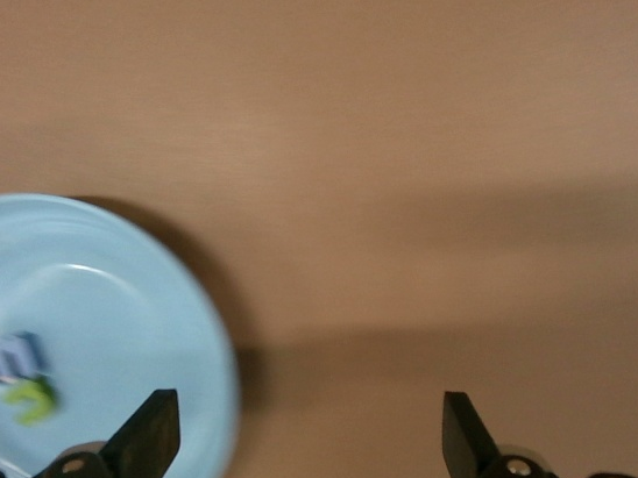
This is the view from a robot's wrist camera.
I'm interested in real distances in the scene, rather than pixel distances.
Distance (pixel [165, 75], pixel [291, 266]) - 11.9 centimetres
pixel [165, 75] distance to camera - 23.7 centimetres
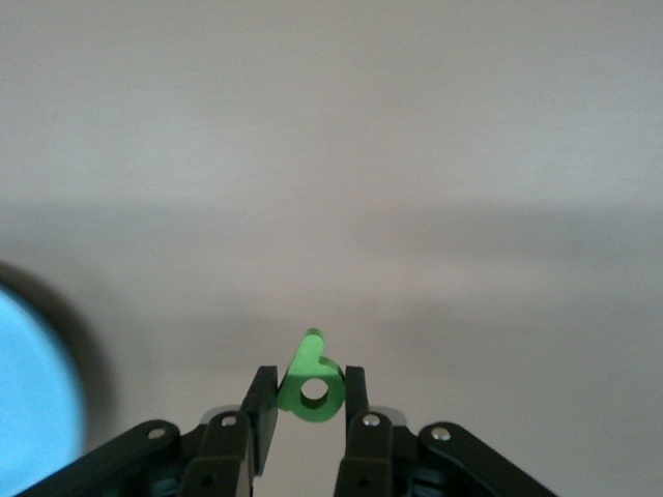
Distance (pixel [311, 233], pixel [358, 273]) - 3.8 centimetres
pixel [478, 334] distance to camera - 24.8 centimetres
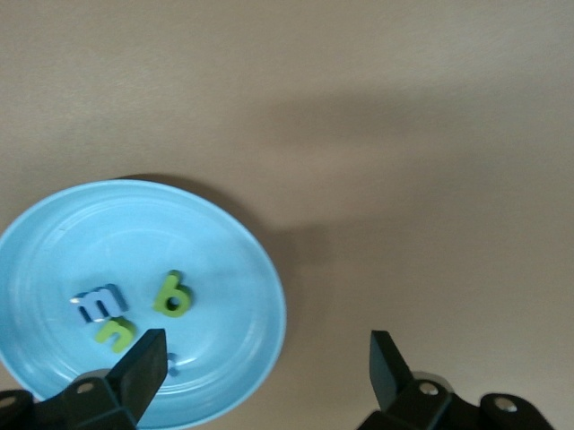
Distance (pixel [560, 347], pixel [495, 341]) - 6.4 centimetres
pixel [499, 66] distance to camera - 23.4 centimetres
